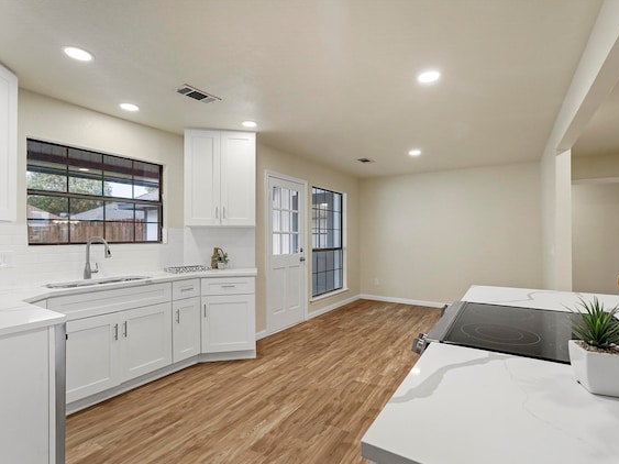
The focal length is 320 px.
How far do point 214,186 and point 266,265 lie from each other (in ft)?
3.99

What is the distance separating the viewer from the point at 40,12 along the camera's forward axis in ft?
5.50

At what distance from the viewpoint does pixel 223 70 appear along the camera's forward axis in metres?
2.25

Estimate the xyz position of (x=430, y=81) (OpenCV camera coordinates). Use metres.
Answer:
(0.90, -1.11, 2.37)

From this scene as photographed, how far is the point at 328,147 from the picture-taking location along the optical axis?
166 inches

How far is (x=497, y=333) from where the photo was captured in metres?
1.25

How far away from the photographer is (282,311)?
14.4ft

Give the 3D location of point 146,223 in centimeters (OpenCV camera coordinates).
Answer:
(-171, -9, 343)

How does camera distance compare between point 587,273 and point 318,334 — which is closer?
point 318,334

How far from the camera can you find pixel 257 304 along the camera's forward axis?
396 centimetres

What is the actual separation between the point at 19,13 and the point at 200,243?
236 centimetres

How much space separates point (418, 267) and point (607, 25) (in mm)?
4617

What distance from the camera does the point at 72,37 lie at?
1884mm

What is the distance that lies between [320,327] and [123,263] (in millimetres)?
2599

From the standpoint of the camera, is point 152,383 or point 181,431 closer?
point 181,431

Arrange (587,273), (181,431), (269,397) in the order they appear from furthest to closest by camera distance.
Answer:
(587,273) → (269,397) → (181,431)

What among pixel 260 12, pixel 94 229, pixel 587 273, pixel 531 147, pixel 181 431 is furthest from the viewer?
pixel 587 273

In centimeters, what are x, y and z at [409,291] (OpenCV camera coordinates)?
(184, 110, 588)

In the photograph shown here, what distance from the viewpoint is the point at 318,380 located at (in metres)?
2.84

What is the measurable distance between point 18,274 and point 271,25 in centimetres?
259

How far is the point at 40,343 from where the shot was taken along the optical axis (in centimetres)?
152

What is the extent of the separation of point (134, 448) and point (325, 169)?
4.34 m

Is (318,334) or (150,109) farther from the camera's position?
(318,334)
